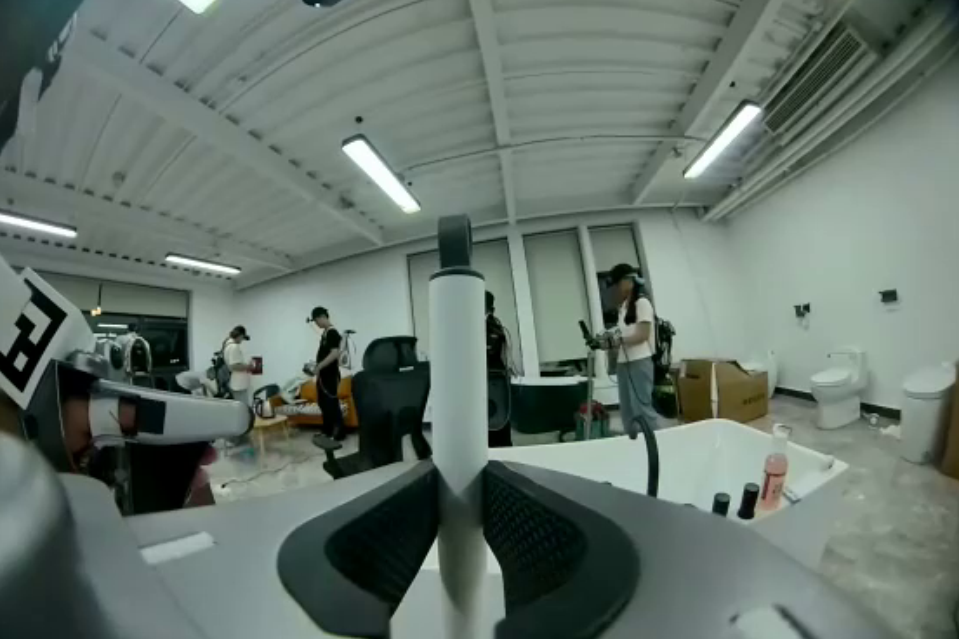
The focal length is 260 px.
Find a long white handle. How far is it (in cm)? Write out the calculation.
Position in the image: (456, 346)
Edge pixels: (434, 466), (485, 465)
Size in the image = sqrt((485 - 434)^2 + (466 - 465)^2) = 51 px
Physical size: about 1.9 cm
Distance = focal length * physical size / size in the image = 260 * 1.9 / 51 = 9.7 cm
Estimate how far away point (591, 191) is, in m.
3.016
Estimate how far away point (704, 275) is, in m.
2.837
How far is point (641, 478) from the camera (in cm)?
72.1
